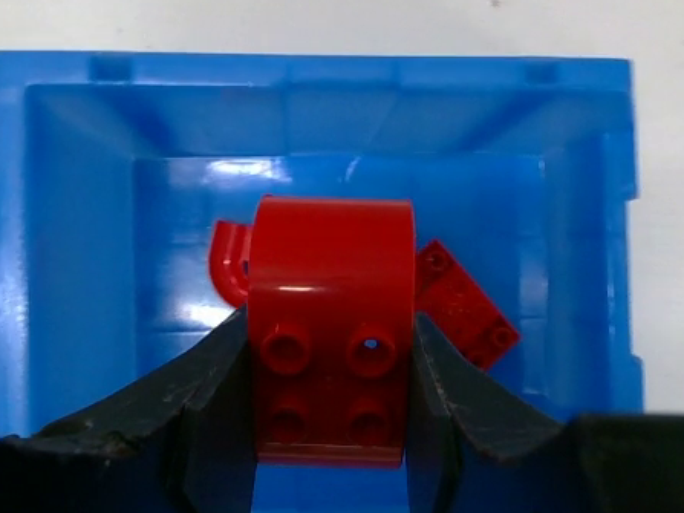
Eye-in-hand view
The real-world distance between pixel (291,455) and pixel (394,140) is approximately 16.9 centimeters.
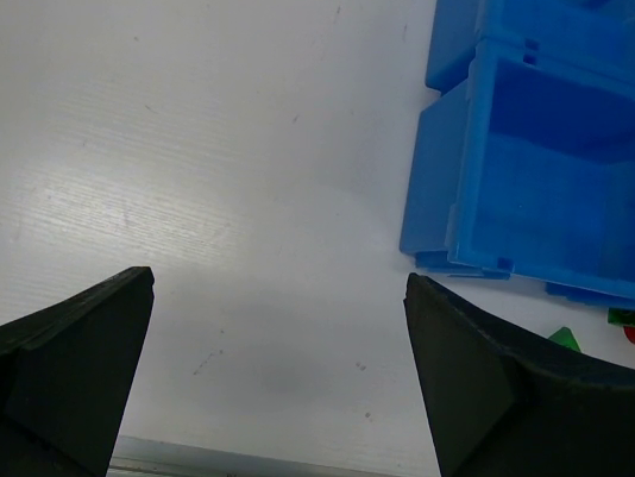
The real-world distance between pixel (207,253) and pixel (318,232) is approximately 9.1 centimeters.
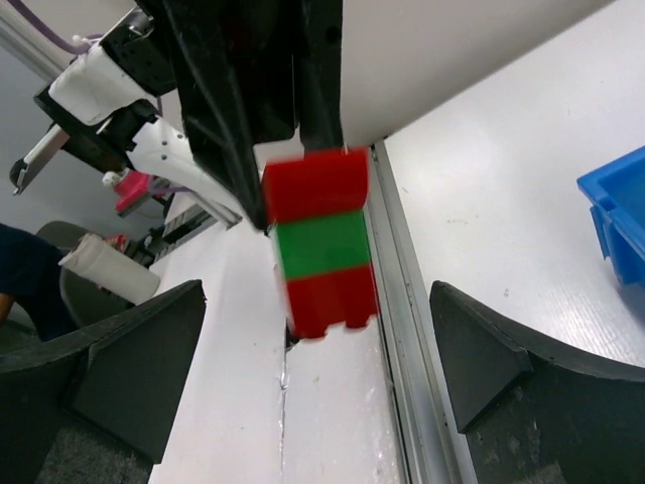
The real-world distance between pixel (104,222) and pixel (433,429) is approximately 284.7 centimeters.
